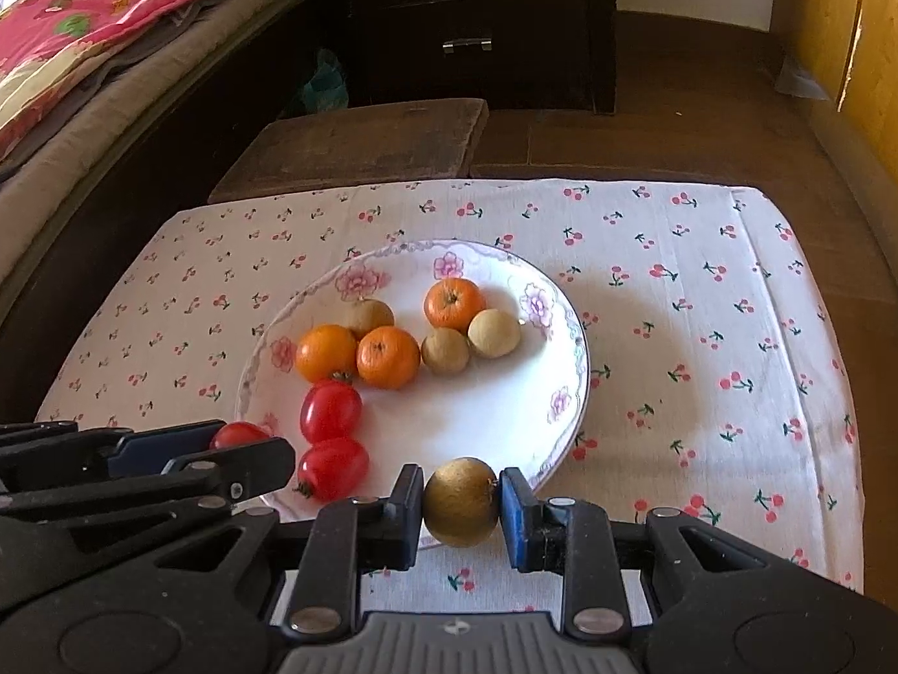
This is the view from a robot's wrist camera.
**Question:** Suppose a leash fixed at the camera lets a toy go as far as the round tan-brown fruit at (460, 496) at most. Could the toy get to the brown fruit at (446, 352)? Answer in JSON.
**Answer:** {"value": "no"}

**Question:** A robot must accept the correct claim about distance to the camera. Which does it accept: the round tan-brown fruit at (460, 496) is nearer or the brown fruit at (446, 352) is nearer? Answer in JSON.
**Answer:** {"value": "the round tan-brown fruit is nearer"}

